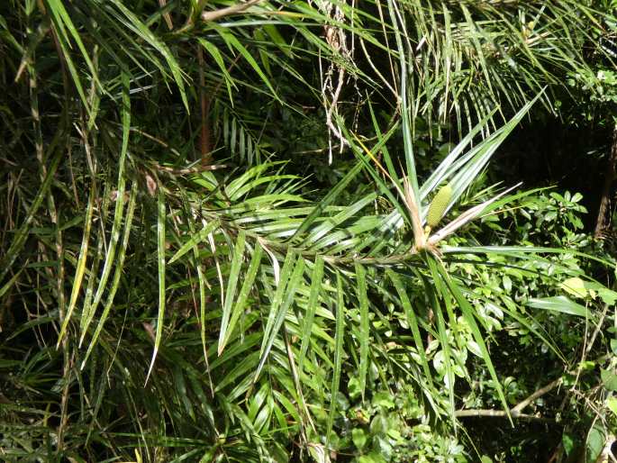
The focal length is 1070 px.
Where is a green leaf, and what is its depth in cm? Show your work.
Location: (160, 276)
Edge pixels: (146, 382), (162, 189)
Span in pixels = √((162 − 146)² + (382 − 189)²) = 194 px
True span ≈ 38.1 cm
Depth = focal length × true span ÷ span in pixels = 1070 × 38.1 ÷ 194 = 210.1 cm
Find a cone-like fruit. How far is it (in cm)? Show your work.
Location: (439, 205)
Edge pixels: (430, 226), (449, 184)
Span in pixels = √((449 − 430)² + (226 − 184)²) = 46 px
True span ≈ 8.5 cm
Depth = focal length × true span ÷ span in pixels = 1070 × 8.5 ÷ 46 = 197.7 cm
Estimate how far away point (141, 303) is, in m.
2.844
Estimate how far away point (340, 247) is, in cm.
213.5
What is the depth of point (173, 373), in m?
2.782
